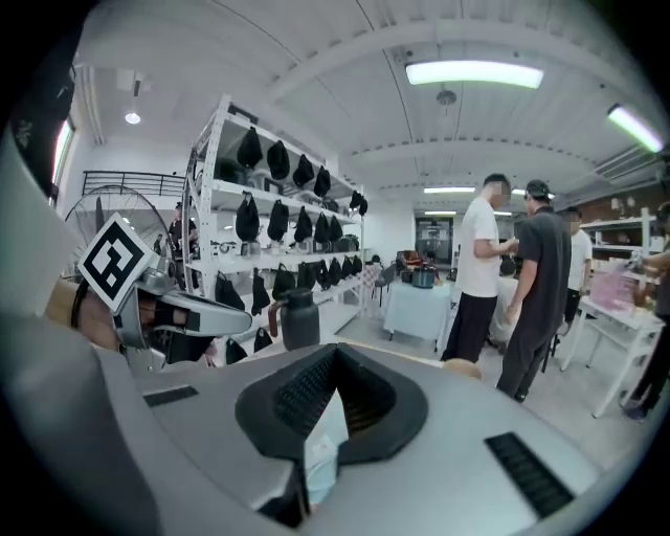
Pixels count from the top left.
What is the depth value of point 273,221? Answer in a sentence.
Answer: In camera coordinates, point 273,221 has a depth of 0.91 m.
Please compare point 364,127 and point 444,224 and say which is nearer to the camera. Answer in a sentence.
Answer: Of point 364,127 and point 444,224, nearest the camera position is point 364,127.
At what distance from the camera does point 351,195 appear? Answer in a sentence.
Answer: Measured from the camera, point 351,195 is 2.10 m away.
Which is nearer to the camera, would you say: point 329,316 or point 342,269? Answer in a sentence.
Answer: Comparing point 329,316 with point 342,269, the nearer to the camera is point 342,269.
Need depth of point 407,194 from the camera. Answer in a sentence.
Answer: The photo places point 407,194 at a depth of 4.39 m.
